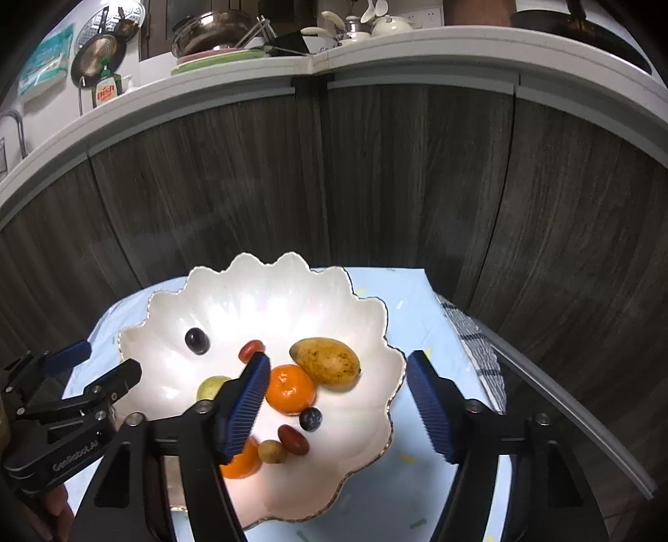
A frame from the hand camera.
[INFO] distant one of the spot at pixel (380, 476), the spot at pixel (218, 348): The spot at pixel (218, 348)
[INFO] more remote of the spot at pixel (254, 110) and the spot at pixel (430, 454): The spot at pixel (254, 110)
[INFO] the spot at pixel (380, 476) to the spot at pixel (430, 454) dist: 4.8 centimetres
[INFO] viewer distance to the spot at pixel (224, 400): 7.7 centimetres
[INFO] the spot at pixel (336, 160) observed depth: 47.2 centimetres
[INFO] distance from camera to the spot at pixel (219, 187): 41.9 centimetres
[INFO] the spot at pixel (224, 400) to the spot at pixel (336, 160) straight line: 49.3 centimetres
